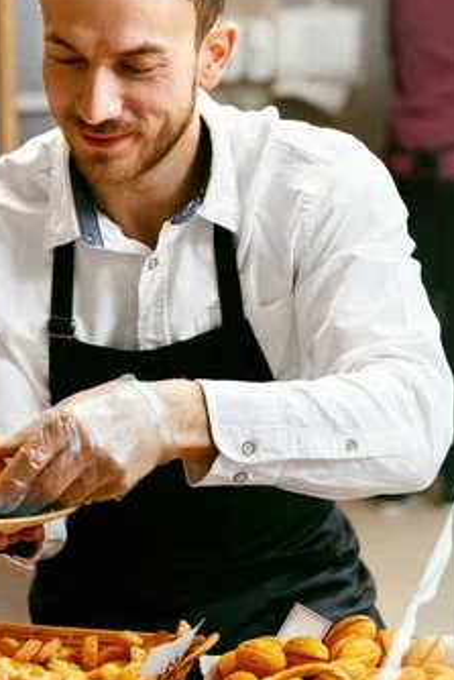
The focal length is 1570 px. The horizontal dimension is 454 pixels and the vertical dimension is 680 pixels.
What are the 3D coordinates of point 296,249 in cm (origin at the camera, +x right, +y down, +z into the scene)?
(9, -11, 200)

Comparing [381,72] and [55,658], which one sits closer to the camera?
[55,658]

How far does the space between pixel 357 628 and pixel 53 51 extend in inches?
29.0

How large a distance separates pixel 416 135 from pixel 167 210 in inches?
137

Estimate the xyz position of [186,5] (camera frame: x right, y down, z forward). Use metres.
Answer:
(-0.05, -0.39, 1.85)

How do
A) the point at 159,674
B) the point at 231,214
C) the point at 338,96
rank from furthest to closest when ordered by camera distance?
the point at 338,96, the point at 231,214, the point at 159,674

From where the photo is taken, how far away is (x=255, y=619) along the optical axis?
204 centimetres

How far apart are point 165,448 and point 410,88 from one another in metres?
4.04

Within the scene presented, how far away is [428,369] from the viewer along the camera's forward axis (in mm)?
1861

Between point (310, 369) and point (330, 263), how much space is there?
16cm

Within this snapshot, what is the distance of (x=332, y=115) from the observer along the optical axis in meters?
6.45

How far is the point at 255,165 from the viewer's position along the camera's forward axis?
205 centimetres

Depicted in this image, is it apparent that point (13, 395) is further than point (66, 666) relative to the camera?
Yes

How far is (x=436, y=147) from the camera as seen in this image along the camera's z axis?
5401mm

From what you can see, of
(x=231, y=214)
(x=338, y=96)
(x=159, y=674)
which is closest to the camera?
(x=159, y=674)

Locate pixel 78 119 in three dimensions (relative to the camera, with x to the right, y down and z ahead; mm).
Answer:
(-173, -257, 1833)

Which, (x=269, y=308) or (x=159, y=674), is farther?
(x=269, y=308)

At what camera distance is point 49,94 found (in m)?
1.85

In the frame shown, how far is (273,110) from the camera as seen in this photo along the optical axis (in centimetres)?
217

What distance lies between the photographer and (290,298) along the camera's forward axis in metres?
2.03

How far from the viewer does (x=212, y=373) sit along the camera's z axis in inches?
80.2

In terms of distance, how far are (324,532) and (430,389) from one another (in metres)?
0.38

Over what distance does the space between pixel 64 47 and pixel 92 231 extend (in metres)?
0.31
